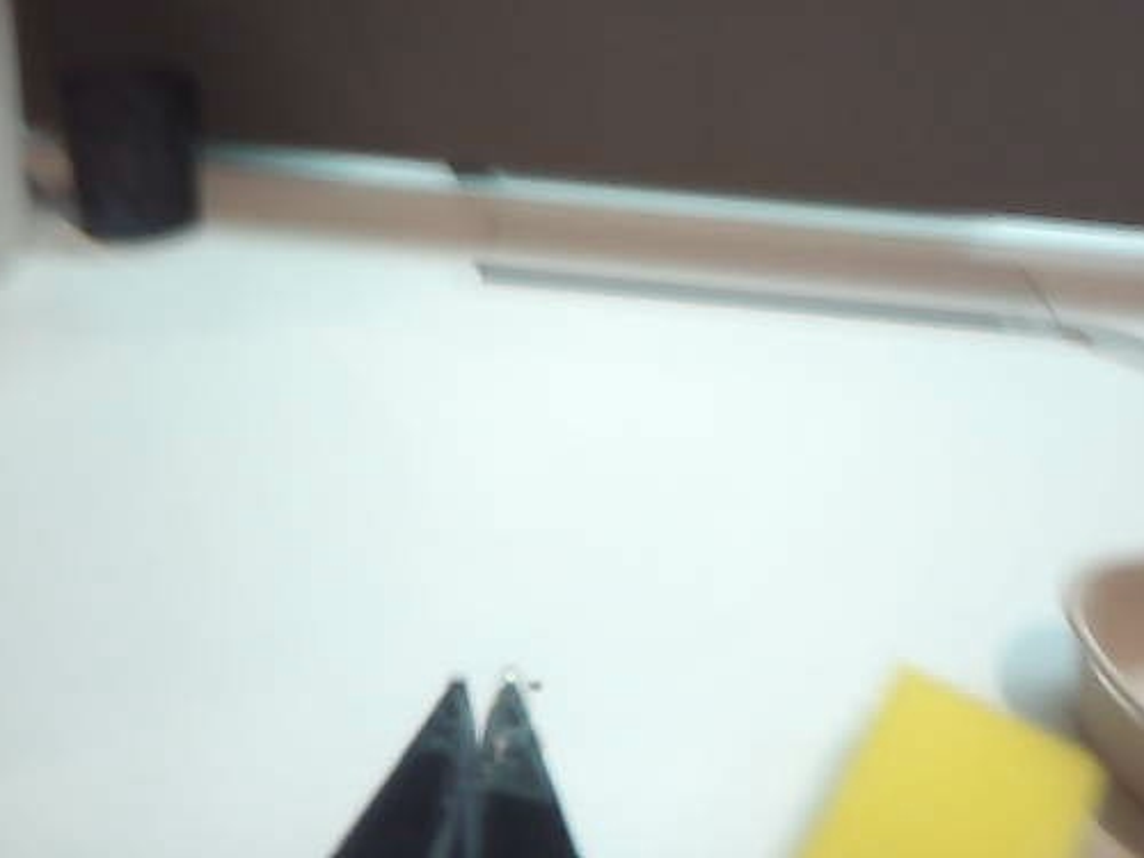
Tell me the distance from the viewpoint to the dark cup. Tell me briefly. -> Maybe 0.613 meters.
